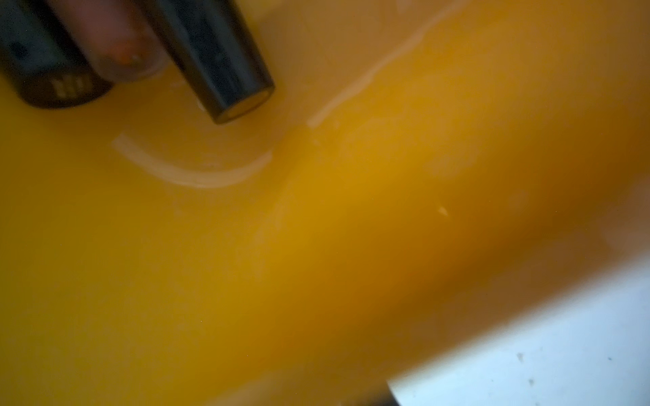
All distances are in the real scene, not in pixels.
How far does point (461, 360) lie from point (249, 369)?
8.6 centimetres

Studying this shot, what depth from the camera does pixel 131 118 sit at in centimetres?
6.5

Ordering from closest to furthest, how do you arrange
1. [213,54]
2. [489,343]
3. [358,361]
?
[213,54]
[358,361]
[489,343]

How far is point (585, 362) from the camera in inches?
3.65

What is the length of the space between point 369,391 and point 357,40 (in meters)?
0.085

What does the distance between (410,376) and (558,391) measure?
0.066m

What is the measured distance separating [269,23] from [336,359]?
0.109 meters

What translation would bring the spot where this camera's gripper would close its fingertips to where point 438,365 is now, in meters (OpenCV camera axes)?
(0.048, 0.013, -0.002)

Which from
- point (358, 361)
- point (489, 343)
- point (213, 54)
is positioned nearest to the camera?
point (213, 54)

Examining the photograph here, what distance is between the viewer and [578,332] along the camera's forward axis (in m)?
0.088

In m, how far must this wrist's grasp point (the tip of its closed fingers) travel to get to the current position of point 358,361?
0.029

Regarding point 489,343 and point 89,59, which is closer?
point 89,59

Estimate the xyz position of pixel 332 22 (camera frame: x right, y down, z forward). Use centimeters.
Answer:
(0.3, -4.3, 5.8)

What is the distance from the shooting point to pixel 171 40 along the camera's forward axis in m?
0.049

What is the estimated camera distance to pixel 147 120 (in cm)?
6.6

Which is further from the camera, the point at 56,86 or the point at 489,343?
the point at 489,343

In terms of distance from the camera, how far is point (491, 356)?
91 millimetres

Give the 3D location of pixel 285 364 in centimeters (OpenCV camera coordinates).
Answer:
(-1.4, 6.3, 9.3)

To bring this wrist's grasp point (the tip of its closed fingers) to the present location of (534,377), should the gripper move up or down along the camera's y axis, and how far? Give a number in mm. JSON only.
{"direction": "down", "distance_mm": 19}

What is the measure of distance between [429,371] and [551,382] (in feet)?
0.175

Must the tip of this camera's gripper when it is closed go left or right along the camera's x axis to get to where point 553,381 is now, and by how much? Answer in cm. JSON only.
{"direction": "right", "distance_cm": 9.8}

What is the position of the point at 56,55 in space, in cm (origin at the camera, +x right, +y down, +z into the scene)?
(-5.8, -3.0, 5.0)

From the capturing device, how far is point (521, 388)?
9.8 cm

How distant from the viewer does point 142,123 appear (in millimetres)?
66

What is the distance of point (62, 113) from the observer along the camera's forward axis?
6.2 centimetres

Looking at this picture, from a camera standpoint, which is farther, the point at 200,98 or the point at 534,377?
the point at 534,377
